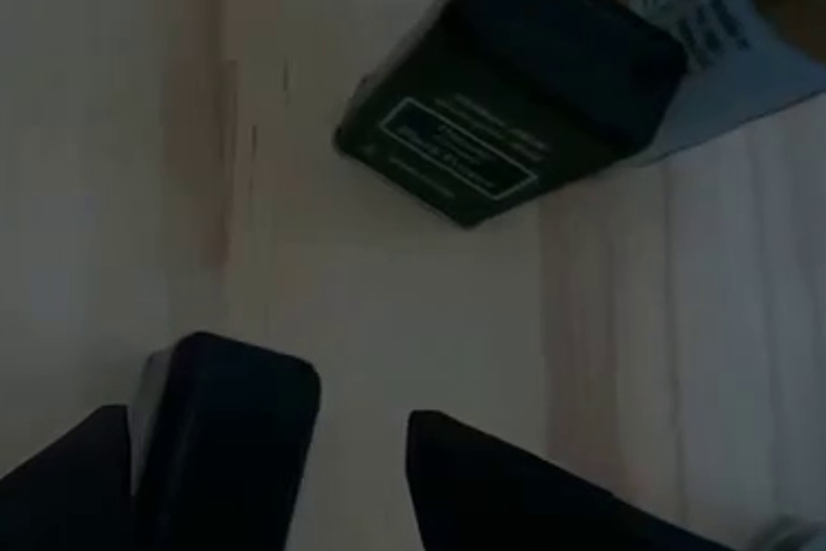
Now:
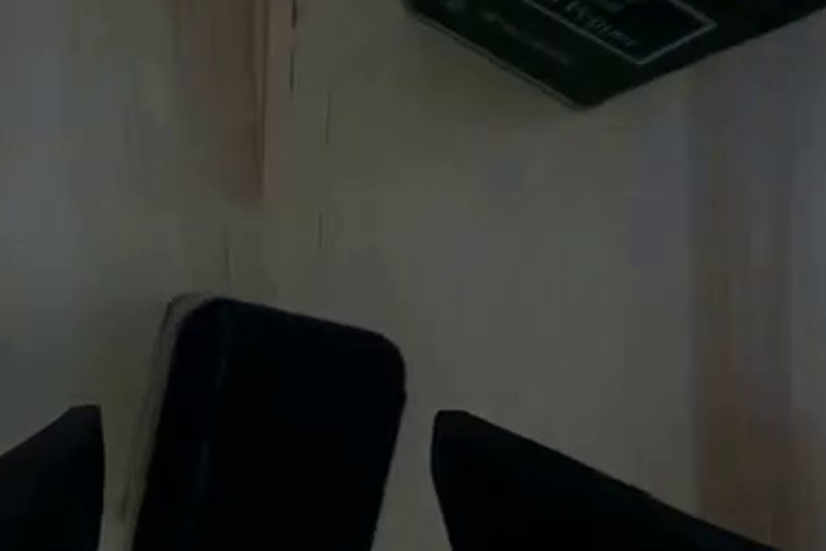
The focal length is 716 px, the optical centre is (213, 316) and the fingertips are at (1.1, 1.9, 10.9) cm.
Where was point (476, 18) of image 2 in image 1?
[385, 161]
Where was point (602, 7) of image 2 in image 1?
[467, 160]
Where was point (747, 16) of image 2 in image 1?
[555, 174]
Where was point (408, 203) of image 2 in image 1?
[335, 289]
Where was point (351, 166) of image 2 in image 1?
[293, 259]
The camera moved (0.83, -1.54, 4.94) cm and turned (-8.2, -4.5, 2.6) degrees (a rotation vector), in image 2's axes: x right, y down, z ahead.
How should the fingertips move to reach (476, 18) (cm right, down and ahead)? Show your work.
In image 1: (385, 161)
Lens distortion: small, but there's too little parallax to triangulate reliably
Depth by eye: about 16.5 cm
Right of the camera = (x - centre x) * depth / focal length = (476 - 213) * 16.5 / 716 = 6.1 cm
Down from the camera = (y - centre y) * depth / focal length = (18 - 316) * 16.5 / 716 = -6.9 cm
From the fingertips = (right, down, depth) - fingertips = (6.1, -6.9, 16.5) - (1.1, 1.9, 10.9) = (5.0, -8.8, 5.6) cm
Between the fingers? no
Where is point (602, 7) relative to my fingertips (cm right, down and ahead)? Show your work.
In image 1: (467, 160)
Lens distortion: small
Corrected for the turn = (467, 160) rotated by (8.2, 4.5, -2.6) degrees = (535, 27)
Shift in x = 535 - 602 = -67 px
Pixels from centre = 535 - 213 = 322 px
Depth = (focal length * move right - pixels from centre * move ahead) / shift = (716 * 0.83 - 322 * 4.94) / (-67) = (594.28 - 1590.68) / (-67) = -996.4 / (-67) = 14.9 cm
Right of the camera = (x - centre x) * depth / focal length = (602 - 213) * 14.9 / 716 = 8.1 cm
Down from the camera = (y - centre y) * depth / focal length = (7 - 316) * 14.9 / 716 = -6.4 cm
From the fingertips = (right, down, depth) - fingertips = (8.1, -6.4, 14.9) - (1.1, 1.9, 10.9) = (7.0, -8.3, 4.0) cm
Between the fingers? no
